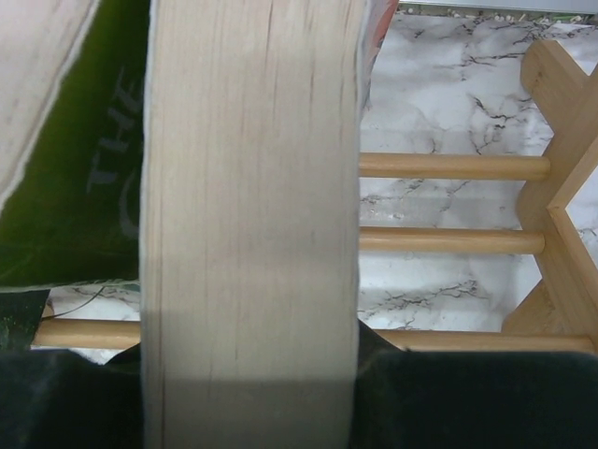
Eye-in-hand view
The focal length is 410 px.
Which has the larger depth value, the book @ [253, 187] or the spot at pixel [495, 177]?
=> The farther one is the spot at pixel [495, 177].
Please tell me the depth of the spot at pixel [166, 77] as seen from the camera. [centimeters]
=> Roughly 5.8 cm from the viewpoint.
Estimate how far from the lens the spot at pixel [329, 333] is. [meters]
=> Close to 0.060 m.
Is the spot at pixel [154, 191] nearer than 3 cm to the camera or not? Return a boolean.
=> False
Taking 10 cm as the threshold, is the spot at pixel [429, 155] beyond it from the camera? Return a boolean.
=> True
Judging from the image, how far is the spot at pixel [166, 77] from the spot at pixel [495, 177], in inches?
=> They're about 9.3 in apart.
